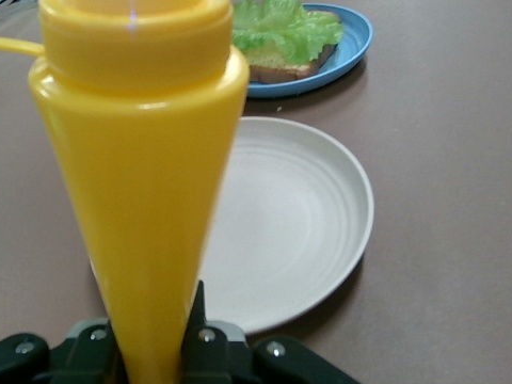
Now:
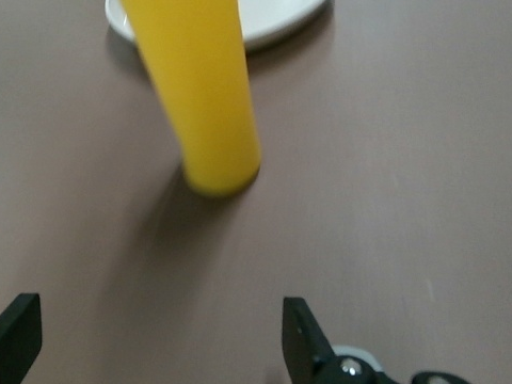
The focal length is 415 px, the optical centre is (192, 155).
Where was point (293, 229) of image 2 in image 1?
out of view
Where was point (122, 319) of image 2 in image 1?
out of view
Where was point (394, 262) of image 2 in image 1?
out of view
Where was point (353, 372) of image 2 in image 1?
on the gripper
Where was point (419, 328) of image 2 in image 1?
out of view
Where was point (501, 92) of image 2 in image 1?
out of view
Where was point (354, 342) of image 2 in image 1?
out of view
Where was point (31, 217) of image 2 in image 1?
out of view
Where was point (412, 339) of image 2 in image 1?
out of view
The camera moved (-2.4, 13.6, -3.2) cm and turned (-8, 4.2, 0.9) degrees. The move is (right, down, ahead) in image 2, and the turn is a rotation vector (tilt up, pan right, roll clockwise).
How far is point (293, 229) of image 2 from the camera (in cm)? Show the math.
Match in image 1: out of view, so can't triangulate
Estimated depth ≈ 20.4 cm
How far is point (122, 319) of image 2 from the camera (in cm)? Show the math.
Match in image 1: out of view, so can't triangulate
Estimated depth ≈ 18.8 cm
